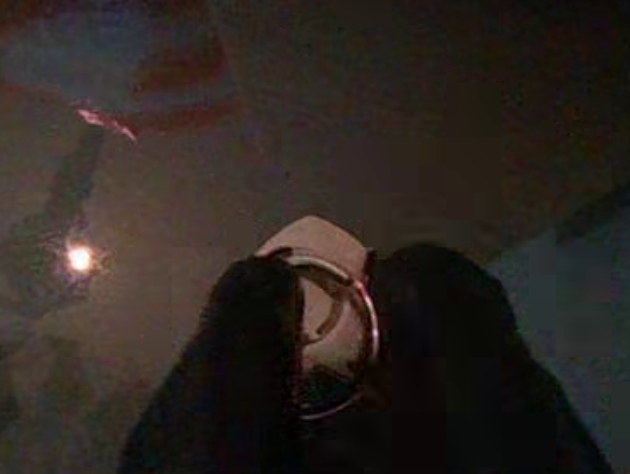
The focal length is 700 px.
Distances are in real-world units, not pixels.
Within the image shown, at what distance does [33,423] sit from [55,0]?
73 mm

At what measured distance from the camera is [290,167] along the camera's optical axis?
0.382ft

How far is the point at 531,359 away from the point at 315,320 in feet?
0.118

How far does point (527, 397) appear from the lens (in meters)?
0.069

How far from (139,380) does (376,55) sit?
0.221 feet

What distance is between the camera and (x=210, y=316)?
0.276 feet

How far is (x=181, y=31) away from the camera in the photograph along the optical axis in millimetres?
121

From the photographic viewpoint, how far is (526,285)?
11.9 cm

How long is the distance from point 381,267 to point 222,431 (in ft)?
0.130

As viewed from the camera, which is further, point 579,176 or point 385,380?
point 579,176

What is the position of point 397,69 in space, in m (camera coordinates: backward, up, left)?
(-0.121, 0.029, -0.014)

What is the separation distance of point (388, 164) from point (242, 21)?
37 millimetres

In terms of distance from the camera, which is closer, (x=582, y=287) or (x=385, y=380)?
(x=385, y=380)

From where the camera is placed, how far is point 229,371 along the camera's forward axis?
7.2 cm

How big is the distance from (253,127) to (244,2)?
0.024 metres

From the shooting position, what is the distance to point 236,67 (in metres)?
0.120

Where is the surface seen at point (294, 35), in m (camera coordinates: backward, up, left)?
(-0.122, 0.036, 0.004)

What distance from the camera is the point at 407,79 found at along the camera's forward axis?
0.397ft

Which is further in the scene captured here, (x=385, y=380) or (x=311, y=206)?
(x=311, y=206)

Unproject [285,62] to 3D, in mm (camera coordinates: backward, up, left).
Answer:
(-121, 31, 5)

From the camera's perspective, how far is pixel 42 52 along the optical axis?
120 mm
